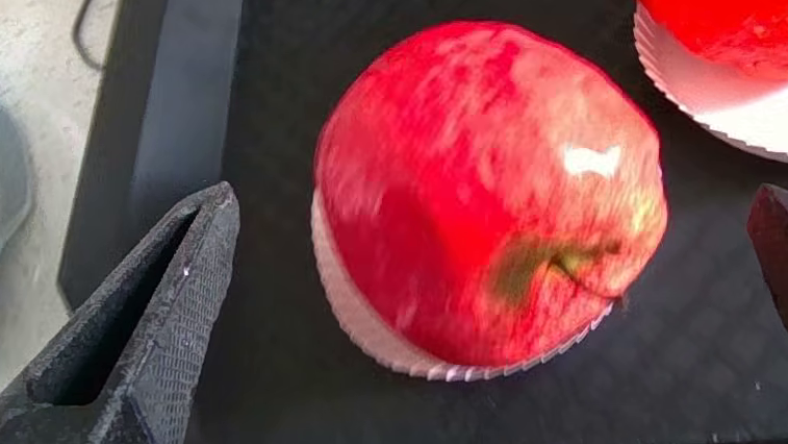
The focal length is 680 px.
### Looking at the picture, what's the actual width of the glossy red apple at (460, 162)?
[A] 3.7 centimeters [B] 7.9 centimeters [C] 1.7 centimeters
B

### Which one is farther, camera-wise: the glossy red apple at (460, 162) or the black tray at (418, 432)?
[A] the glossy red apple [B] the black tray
B

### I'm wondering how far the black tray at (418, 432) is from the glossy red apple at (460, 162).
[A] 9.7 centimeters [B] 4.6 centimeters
A

